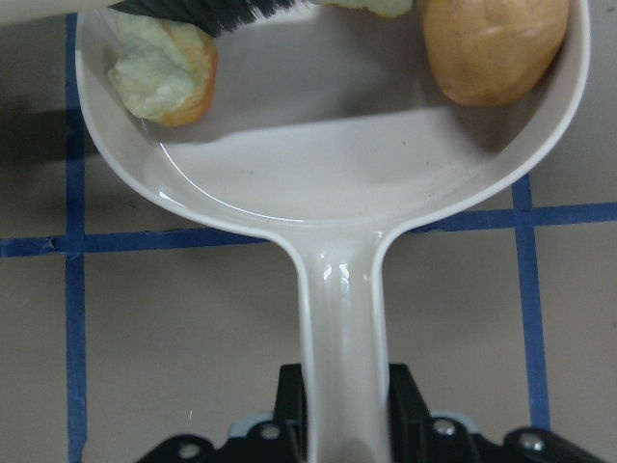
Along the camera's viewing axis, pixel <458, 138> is 225 mm out.
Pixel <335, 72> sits 234 mm from the camera.
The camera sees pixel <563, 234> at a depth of 235 mm.
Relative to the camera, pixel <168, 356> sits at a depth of 233 mm.
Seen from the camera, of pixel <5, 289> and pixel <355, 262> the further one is pixel <5, 289>.
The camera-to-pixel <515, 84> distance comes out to 197 mm.
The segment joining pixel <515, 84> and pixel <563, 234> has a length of 87 mm.
